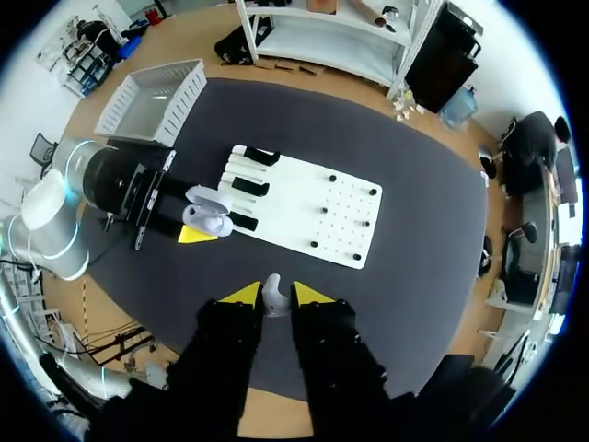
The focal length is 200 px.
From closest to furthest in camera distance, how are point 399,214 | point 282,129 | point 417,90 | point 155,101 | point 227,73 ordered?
point 399,214 → point 282,129 → point 155,101 → point 417,90 → point 227,73

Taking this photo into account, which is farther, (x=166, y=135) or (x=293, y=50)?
(x=293, y=50)

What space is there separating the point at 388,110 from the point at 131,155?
1.533 meters

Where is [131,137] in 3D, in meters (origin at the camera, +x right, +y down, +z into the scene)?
(-0.352, -0.180, 0.323)

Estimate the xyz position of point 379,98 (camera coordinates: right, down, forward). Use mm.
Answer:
(736, -891, 1153)

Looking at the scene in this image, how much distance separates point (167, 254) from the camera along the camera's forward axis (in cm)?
34.6

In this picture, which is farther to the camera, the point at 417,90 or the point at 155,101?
the point at 417,90

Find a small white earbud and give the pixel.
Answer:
(273, 296)

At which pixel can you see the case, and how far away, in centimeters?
(209,213), 18.0 centimeters

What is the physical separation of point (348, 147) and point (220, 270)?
337 millimetres

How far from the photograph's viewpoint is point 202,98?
397 millimetres

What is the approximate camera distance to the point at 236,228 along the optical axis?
1.113 feet

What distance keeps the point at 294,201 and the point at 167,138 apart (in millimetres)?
313

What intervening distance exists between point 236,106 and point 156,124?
0.768ft

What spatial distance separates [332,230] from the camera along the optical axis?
32.9cm

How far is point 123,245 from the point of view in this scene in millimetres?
356

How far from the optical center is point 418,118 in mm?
1104

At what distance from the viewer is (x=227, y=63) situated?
1281mm

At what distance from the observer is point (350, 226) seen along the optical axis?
0.327 meters
